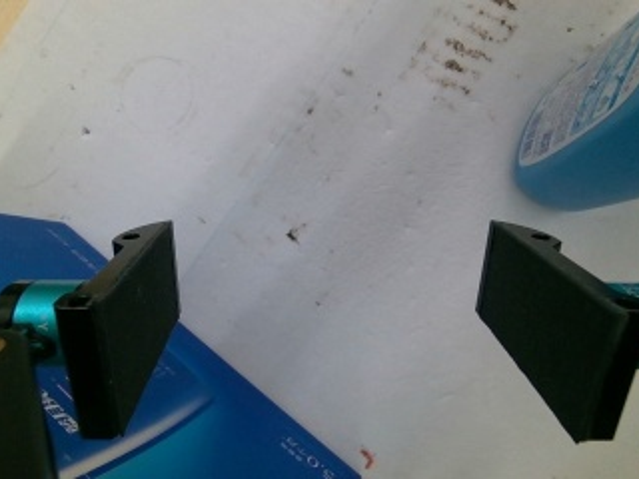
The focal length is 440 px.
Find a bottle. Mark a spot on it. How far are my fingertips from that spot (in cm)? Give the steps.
Where the fingertips would meet: pixel (328, 268), depth ≈ 11.4 cm
Bottle: pixel (620, 132), depth ≈ 14.6 cm
Forward = object depth - fingertip depth = 14.6 - 11.4 = 3.2 cm
Right of the fingertips ≈ 10.2 cm
Down from the fingertips ≈ -4.4 cm
Straight-line distance = √(forward² + right² + down²) = √(3.2² + 10.2² + (-4.4)²) = 11.6 cm
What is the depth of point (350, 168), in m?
0.26
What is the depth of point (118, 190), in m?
0.28
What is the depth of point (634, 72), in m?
0.14
